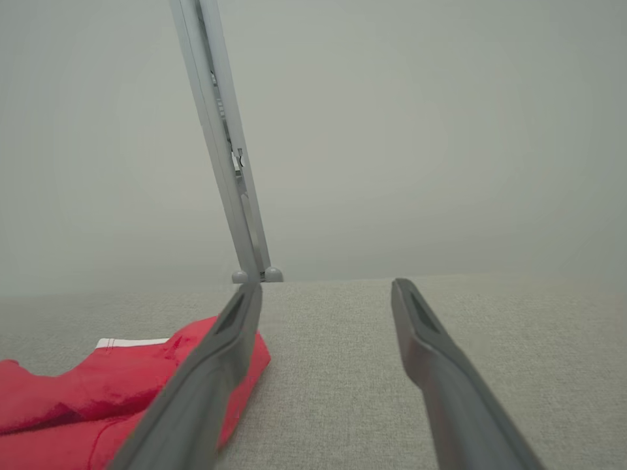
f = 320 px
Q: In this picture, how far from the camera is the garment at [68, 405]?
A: 7.0in
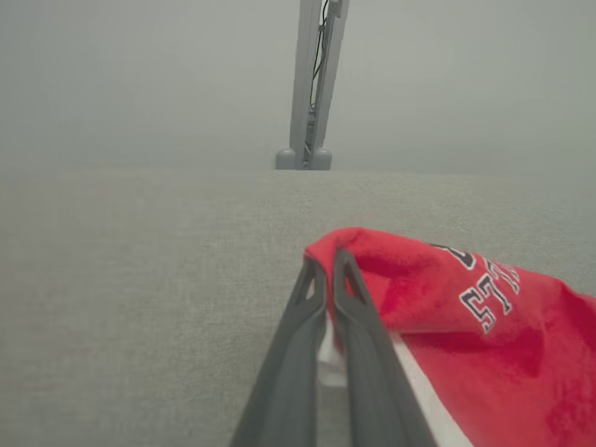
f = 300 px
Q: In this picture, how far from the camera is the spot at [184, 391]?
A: 6.2in
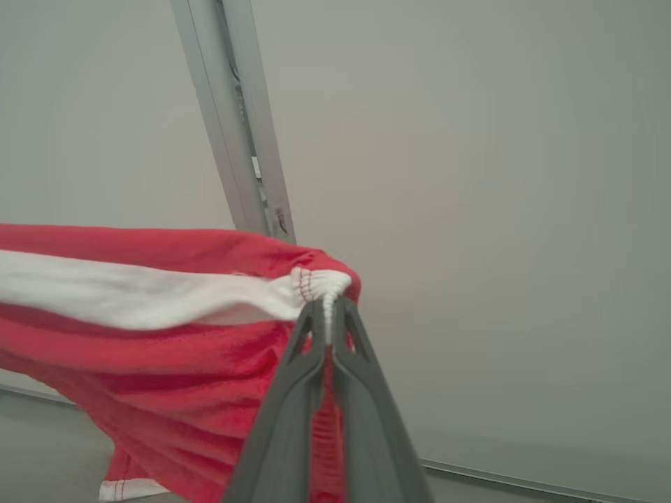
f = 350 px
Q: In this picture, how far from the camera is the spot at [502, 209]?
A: 13.5in
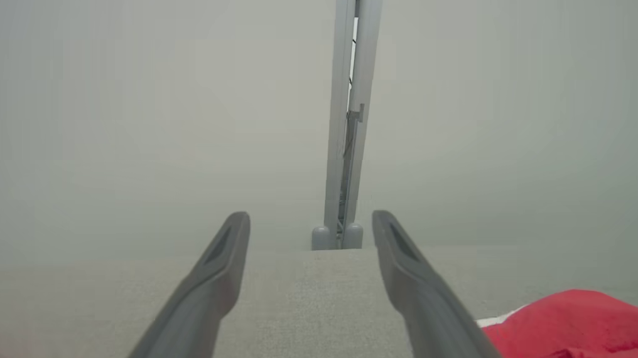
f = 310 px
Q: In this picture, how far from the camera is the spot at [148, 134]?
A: 21.6in
